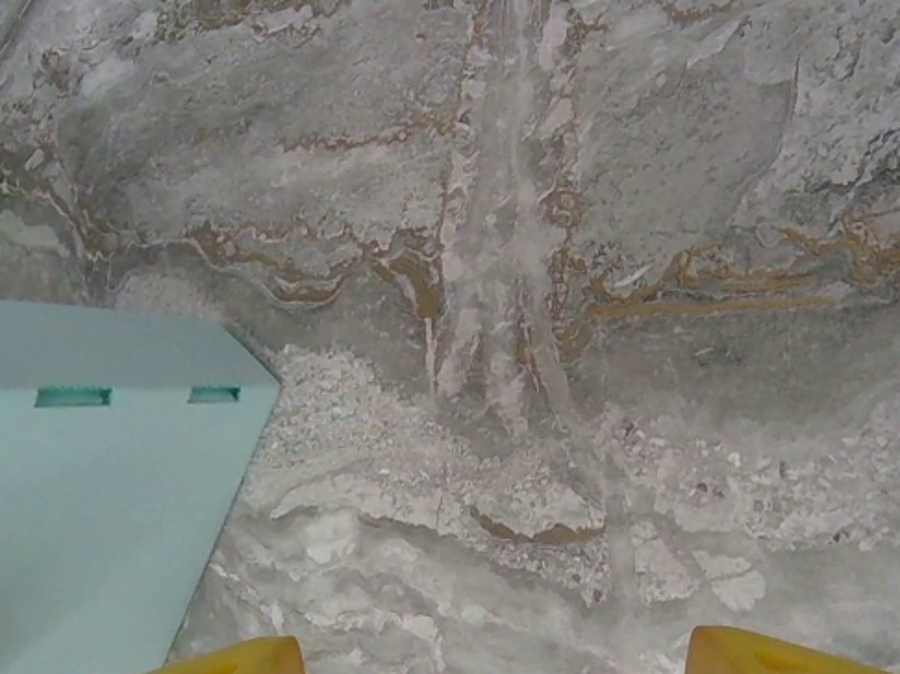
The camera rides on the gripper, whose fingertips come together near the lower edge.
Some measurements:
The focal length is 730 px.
**Side of the paper box at (60, 484) with respect to the end effector: left or right?**
left

